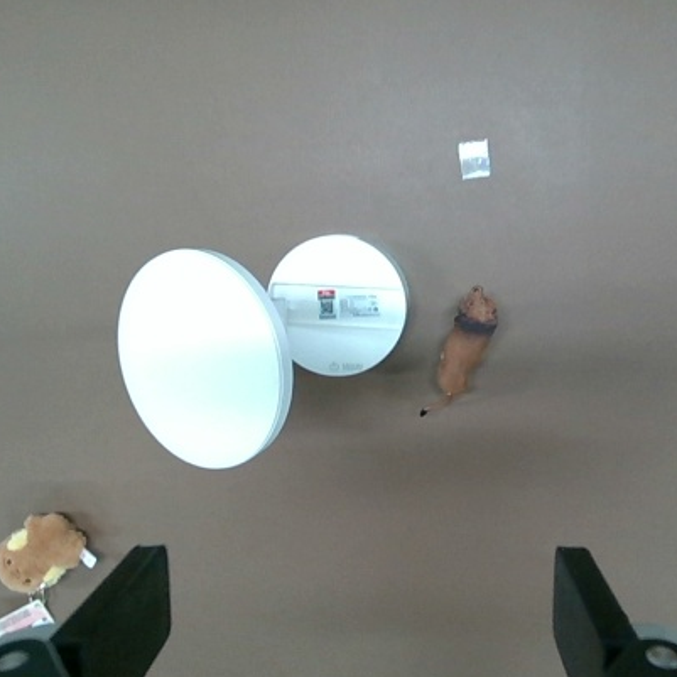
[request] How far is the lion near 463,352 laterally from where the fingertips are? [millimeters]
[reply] 55 right
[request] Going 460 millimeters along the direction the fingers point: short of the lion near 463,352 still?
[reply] No
